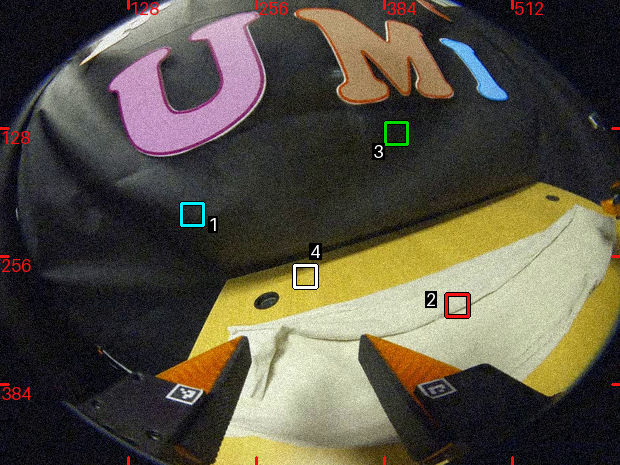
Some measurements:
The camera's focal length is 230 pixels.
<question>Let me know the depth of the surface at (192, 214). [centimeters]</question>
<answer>38.0 centimetres</answer>
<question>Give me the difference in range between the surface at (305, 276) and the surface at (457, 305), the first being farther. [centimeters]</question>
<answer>21.5 centimetres</answer>
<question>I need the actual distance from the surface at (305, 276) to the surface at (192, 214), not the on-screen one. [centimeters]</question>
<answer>26.3 centimetres</answer>
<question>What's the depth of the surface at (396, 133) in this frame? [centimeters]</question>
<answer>35.7 centimetres</answer>
